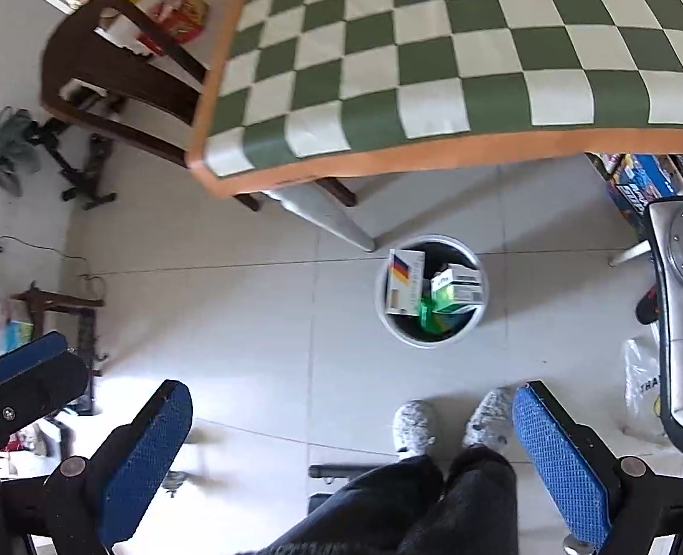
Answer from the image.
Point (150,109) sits 1954 millimetres from the camera.
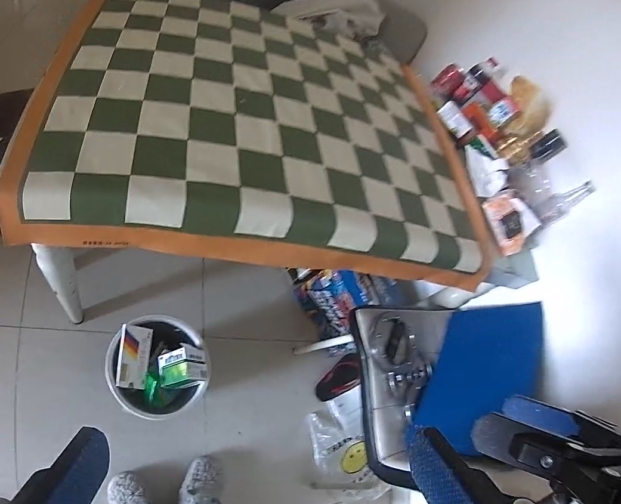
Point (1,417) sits 692 millimetres from the camera.
